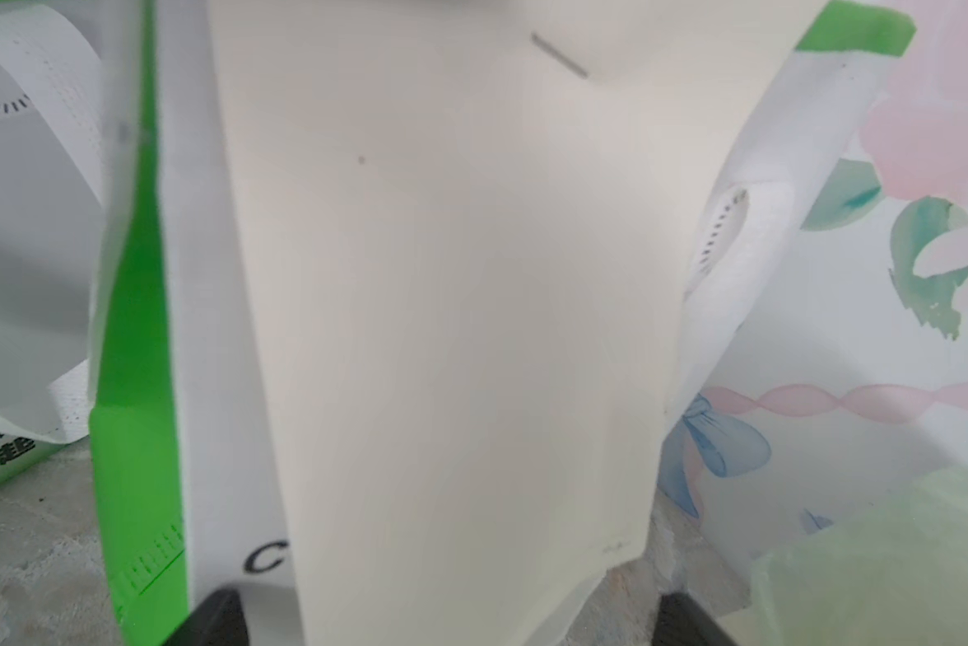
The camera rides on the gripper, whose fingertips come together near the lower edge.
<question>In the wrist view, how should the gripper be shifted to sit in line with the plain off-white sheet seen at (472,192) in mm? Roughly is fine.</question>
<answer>right: 1, then up: 66</answer>
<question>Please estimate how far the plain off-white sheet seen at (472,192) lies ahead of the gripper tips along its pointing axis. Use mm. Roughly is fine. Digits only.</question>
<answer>14</answer>
